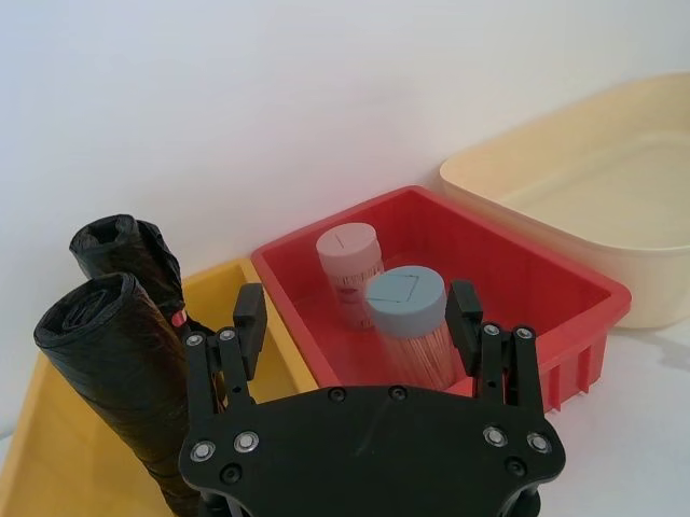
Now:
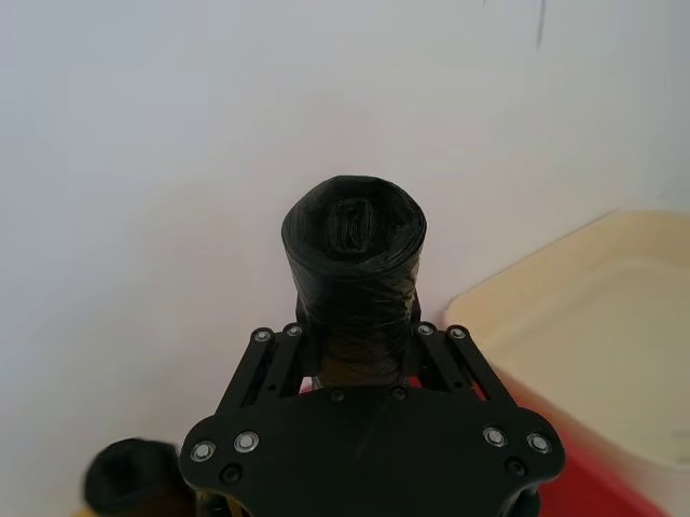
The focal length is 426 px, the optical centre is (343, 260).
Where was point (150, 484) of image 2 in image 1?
[130, 240]
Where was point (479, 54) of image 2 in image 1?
out of view
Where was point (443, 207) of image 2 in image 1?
[435, 59]
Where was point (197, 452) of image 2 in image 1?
on the gripper
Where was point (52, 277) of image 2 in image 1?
[47, 77]
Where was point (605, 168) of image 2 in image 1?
[626, 37]
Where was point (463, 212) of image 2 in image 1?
[457, 68]
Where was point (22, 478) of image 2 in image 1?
[39, 265]
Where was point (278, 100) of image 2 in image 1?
out of view
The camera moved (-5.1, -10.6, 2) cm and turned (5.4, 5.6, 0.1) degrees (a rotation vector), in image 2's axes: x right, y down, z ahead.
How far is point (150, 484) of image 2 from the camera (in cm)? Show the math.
Match in image 1: (130, 240)
Lens distortion: small
With the camera's turn undone = (130, 240) rotated by (-5.4, -5.6, -0.1) degrees = (75, 281)
Disparity in y = 281 − 484 = -203 px
Pixels from centre = 281 − 260 = 21 px
Depth = (focal length × move down − pixels from centre × move ahead) / disparity = (426 × (-10.6) − 21 × 2) / (-203) = (-4515.6 − 42) / (-203) = -4557.6 / (-203) = 22.5 cm
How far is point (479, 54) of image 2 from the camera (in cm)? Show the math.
Match in image 1: out of view, so can't triangulate
Estimated depth ≈ 39.0 cm
